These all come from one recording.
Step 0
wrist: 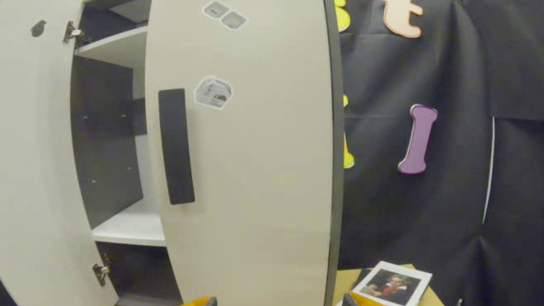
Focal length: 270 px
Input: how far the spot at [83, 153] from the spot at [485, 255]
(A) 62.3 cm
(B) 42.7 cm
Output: (A) 62.3 cm
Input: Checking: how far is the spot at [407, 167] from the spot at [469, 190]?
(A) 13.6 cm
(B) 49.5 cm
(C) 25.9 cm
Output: (A) 13.6 cm
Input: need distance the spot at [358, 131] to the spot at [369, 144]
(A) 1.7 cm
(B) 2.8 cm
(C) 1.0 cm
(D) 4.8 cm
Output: (B) 2.8 cm
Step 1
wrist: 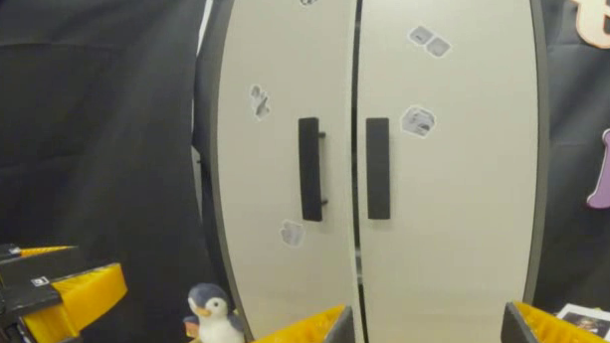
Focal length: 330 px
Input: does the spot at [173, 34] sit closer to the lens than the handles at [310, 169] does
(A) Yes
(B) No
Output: (B) No
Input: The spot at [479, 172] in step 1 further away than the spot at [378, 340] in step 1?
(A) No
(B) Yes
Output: (A) No
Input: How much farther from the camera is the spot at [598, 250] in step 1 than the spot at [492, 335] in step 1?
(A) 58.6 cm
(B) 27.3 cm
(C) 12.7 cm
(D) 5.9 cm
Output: (B) 27.3 cm
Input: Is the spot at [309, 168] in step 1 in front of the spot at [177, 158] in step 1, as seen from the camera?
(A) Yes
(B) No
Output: (A) Yes
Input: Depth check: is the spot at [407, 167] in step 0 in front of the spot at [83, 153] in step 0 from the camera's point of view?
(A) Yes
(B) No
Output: (B) No
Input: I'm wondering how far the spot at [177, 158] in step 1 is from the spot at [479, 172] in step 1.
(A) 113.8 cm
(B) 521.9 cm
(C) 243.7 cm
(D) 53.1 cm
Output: (A) 113.8 cm
